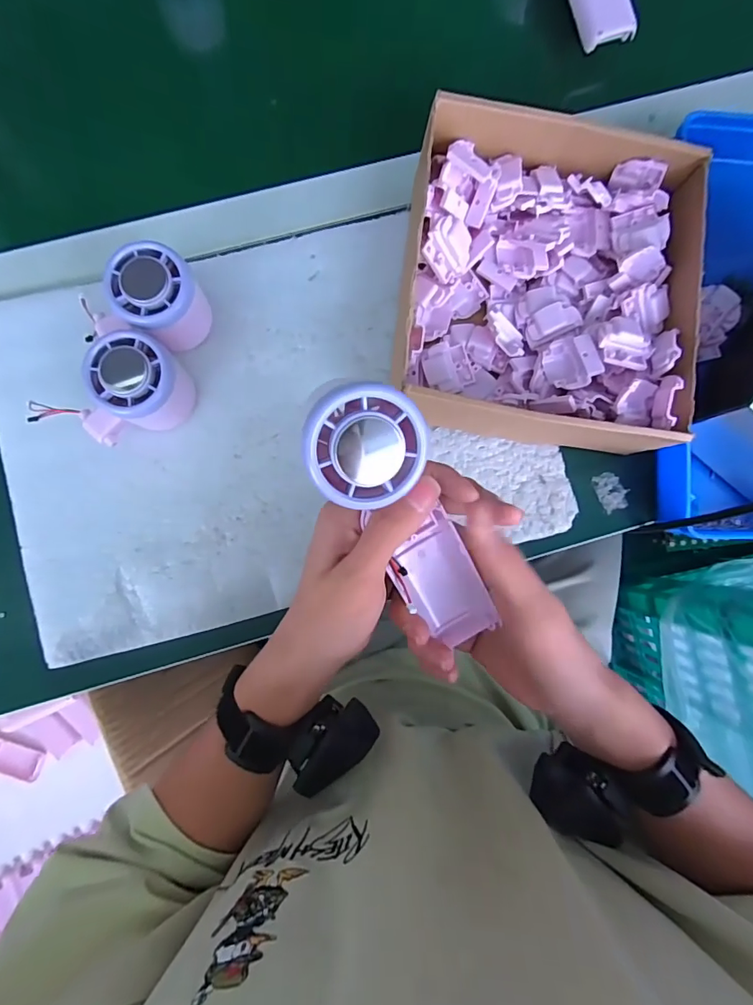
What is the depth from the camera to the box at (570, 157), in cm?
33.6
